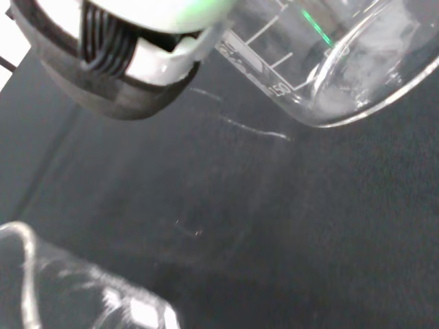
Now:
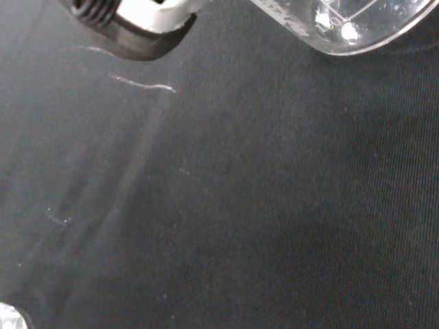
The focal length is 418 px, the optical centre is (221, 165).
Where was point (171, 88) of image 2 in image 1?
[285, 137]
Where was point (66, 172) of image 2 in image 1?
[189, 194]
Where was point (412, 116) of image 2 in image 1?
out of view
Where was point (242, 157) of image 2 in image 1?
[359, 198]
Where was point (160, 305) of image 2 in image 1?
[299, 301]
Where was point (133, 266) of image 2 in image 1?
[270, 272]
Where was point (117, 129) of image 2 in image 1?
[236, 164]
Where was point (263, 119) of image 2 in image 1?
[375, 172]
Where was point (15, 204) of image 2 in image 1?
[139, 216]
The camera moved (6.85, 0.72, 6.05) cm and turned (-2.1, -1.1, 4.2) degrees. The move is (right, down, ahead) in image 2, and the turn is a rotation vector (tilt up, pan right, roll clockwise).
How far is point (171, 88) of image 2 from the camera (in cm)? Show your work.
Same point in image 1: (285, 137)
Lens distortion: small
With the camera's turn undone = (285, 137) rotated by (2.1, 1.1, -4.2) degrees = (291, 117)
Disparity in x = 291 - 171 = 120 px
Pixels from centre = 291 - 221 = 70 px
Depth = (focal length * move right - pixels from centre * move ahead) / disparity = (418 * 6.85 - 70 * 6.05) / 120 = (2863.3 - 423.5) / 120 = 2439.8 / 120 = 20.3 cm
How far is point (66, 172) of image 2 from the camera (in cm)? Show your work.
Same point in image 1: (189, 194)
Lens distortion: small
With the camera's turn undone = (189, 194) rotated by (2.1, 1.1, -4.2) degrees = (199, 181)
Disparity in x = 199 - 66 = 133 px
Pixels from centre = 199 - 221 = -22 px
Depth = (focal length * move right - pixels from centre * move ahead) / disparity = (418 * 6.85 - (-22) * 6.05) / 133 = (2863.3 - (-133.1)) / 133 = 2996.4 / 133 = 22.5 cm
